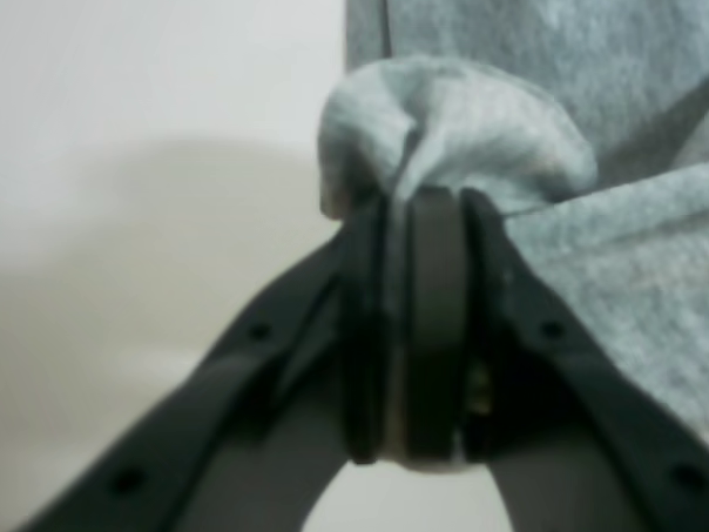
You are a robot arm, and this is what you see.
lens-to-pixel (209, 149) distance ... 24.9 cm
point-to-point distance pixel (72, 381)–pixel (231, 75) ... 15.3 cm
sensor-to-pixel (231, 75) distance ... 24.2 cm
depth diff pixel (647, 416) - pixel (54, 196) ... -22.2 cm
